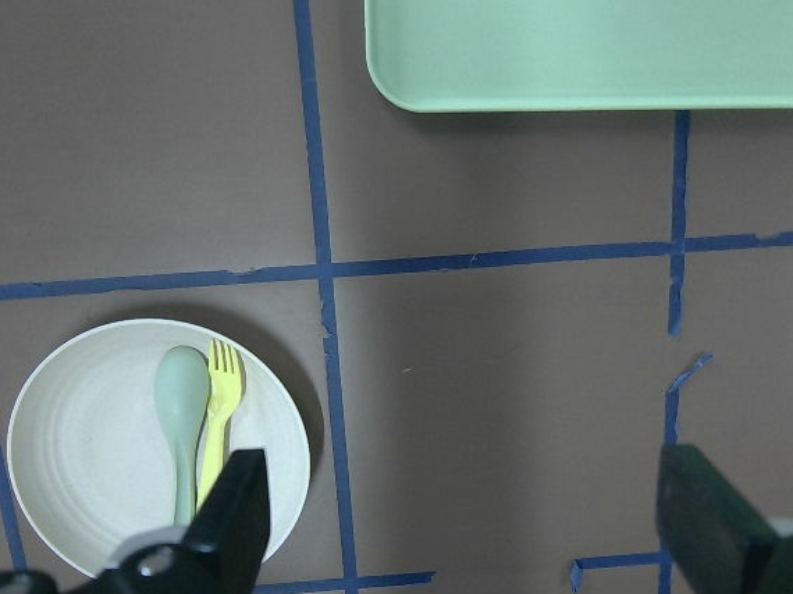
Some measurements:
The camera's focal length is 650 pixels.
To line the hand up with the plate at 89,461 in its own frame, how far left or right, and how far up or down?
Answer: The alignment correction needed for the plate at 89,461 in the gripper's own frame is 24.6 cm to the left and 12.9 cm down.
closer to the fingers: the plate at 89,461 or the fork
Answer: The hand is nearer to either the plate at 89,461 or the fork, and that one is the fork.
